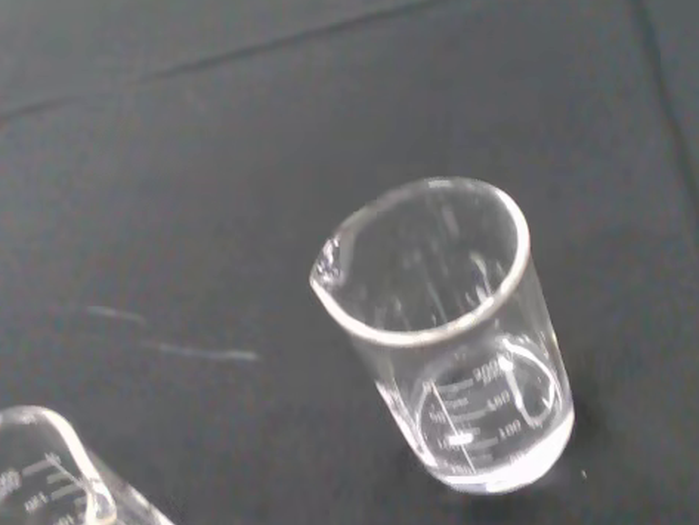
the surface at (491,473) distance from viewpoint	0.32m
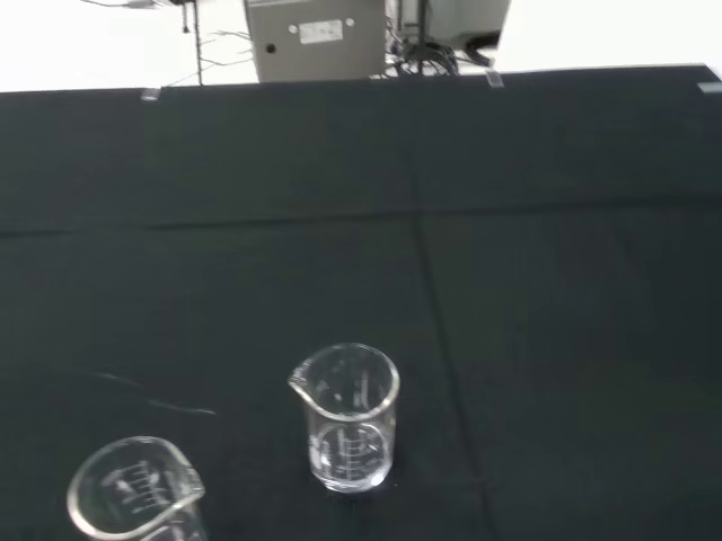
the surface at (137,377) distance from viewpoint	0.60m
